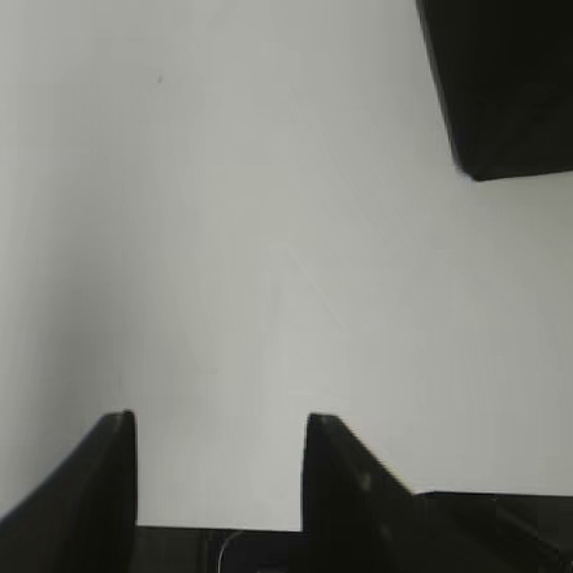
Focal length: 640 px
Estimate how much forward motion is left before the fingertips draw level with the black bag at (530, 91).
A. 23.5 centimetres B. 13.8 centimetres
A
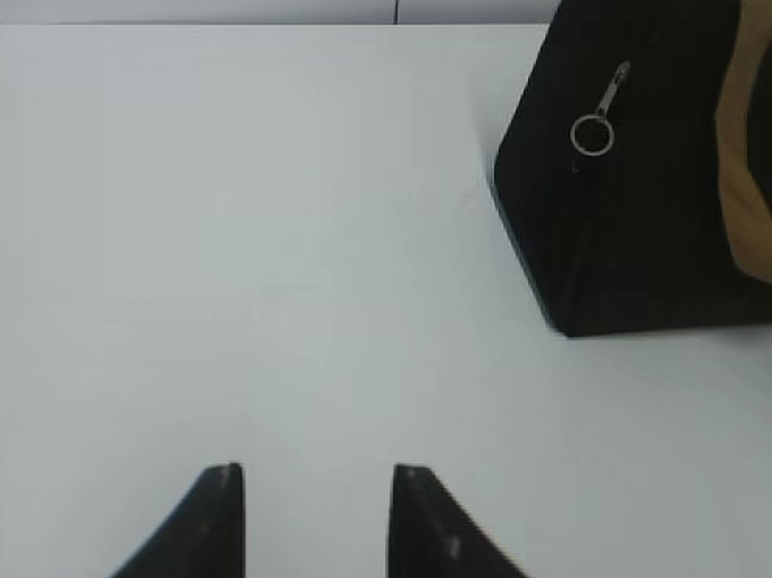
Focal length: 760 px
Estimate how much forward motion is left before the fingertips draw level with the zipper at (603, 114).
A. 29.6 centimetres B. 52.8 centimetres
A
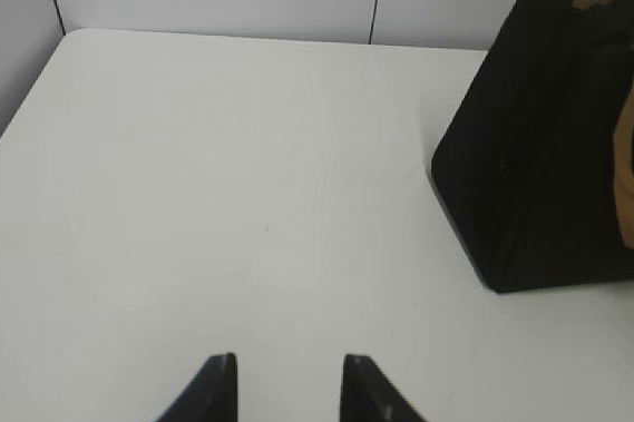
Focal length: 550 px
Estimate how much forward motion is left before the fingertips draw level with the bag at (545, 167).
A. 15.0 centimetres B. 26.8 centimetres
B
